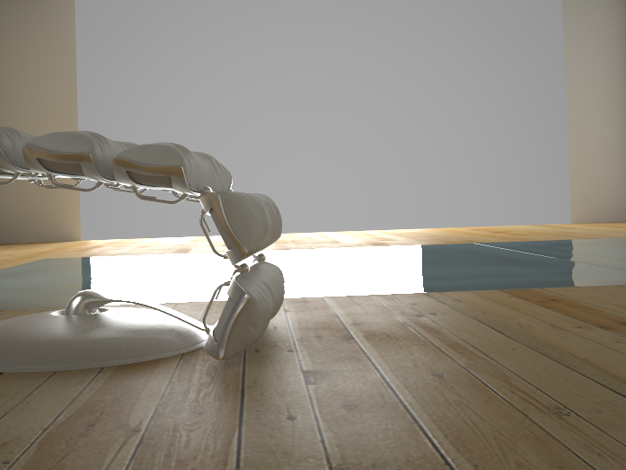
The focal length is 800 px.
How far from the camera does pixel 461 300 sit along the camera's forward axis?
2150 millimetres

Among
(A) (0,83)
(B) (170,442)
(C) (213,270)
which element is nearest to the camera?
(B) (170,442)

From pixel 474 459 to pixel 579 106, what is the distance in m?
7.19

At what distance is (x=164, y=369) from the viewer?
4.48 ft

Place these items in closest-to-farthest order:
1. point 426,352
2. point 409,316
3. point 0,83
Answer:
point 426,352 < point 409,316 < point 0,83

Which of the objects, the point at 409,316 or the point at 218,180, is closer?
the point at 218,180

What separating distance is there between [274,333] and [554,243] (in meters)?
3.21

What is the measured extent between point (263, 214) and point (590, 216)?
21.8 ft

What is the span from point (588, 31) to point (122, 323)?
274 inches

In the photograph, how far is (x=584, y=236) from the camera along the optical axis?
5.14 m

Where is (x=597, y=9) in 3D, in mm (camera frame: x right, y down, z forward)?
(2711, -2145, 7473)

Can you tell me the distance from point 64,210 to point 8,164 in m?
6.07

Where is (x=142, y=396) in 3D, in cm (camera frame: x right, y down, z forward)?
(-25, 23, 118)

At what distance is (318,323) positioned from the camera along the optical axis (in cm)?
182

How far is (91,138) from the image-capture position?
1406 mm

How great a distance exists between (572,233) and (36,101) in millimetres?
4760

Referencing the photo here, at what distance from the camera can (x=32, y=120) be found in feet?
23.5

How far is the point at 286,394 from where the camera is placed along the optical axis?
1.17 meters

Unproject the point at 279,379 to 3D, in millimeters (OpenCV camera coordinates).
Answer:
(-52, 225, 1261)

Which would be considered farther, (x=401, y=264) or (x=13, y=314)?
(x=401, y=264)

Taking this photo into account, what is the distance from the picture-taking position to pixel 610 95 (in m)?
7.51

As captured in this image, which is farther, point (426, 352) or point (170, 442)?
point (426, 352)

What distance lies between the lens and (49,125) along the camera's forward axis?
7182mm
